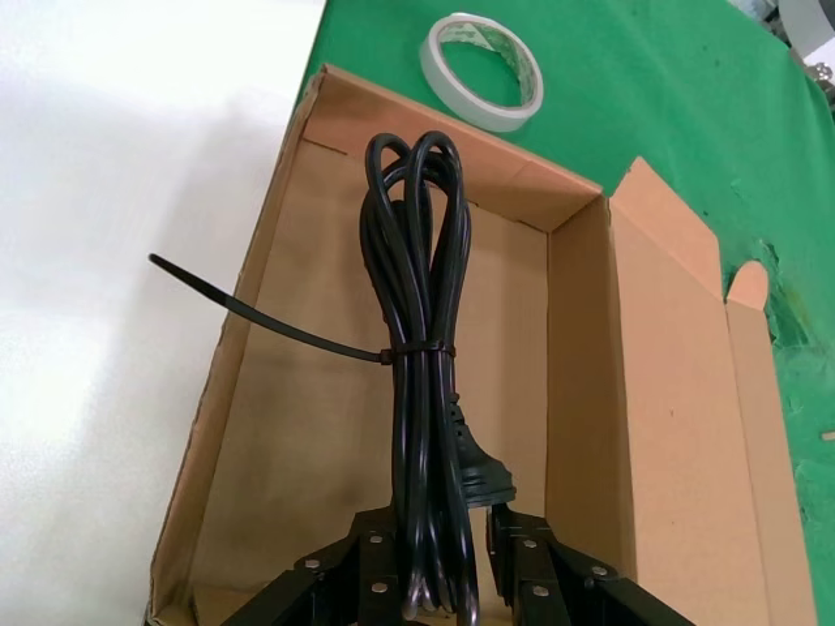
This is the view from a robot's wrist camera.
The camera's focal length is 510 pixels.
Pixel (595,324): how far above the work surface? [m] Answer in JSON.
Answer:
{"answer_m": 0.03}
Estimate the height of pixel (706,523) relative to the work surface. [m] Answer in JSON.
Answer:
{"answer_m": 0.02}
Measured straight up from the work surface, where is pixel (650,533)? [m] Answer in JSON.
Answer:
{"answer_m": 0.04}
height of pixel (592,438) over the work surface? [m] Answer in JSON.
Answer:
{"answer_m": 0.03}
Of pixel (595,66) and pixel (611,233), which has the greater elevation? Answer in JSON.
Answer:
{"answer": "pixel (611,233)"}
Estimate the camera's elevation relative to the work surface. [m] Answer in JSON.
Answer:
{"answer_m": 0.23}
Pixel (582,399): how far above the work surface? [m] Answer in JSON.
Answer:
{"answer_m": 0.02}
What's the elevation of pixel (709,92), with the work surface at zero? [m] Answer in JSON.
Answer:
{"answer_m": 0.00}
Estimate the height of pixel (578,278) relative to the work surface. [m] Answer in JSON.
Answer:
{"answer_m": 0.02}
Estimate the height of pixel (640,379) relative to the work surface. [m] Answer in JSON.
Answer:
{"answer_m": 0.04}
